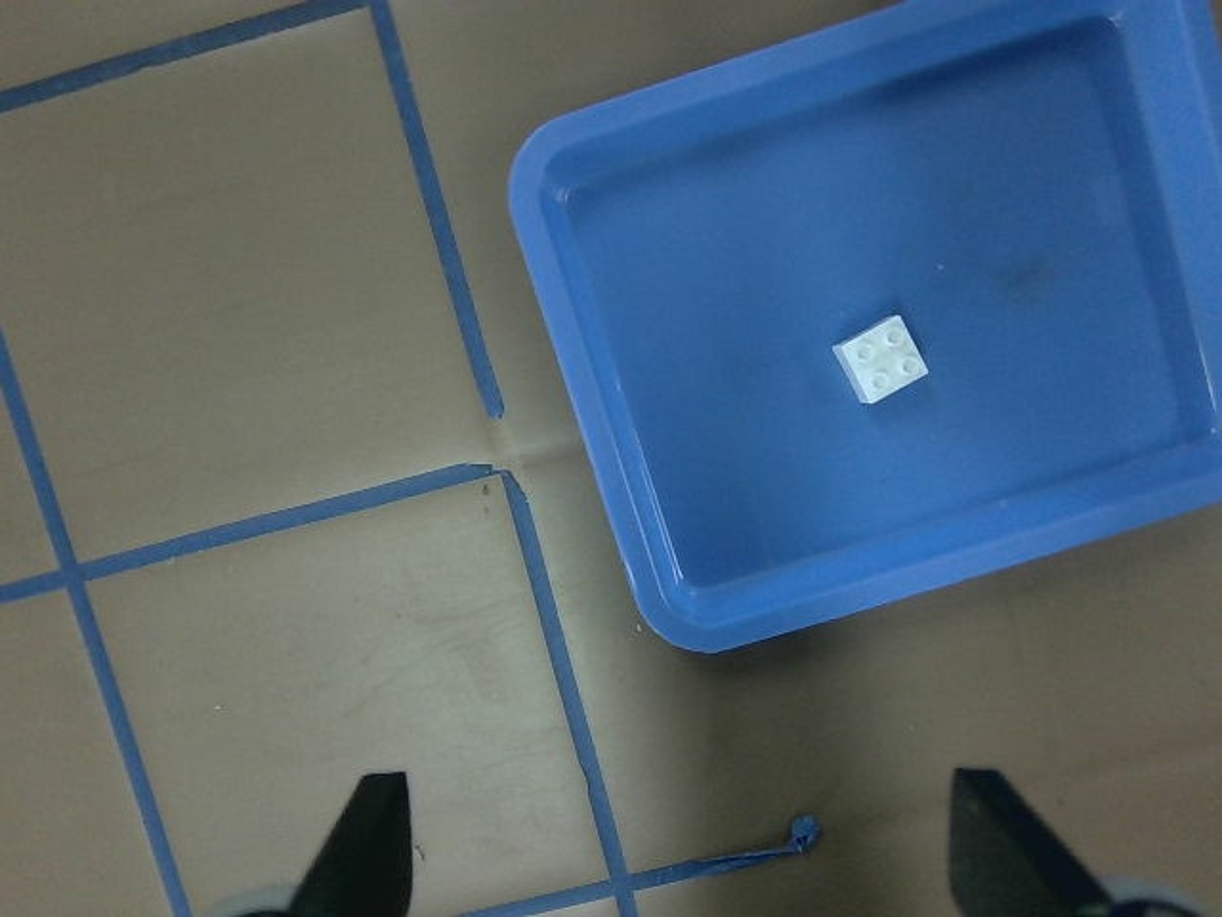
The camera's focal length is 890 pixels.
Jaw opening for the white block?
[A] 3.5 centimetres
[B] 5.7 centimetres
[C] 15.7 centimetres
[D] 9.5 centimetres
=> A
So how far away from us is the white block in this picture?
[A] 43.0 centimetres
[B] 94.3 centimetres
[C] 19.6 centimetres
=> A
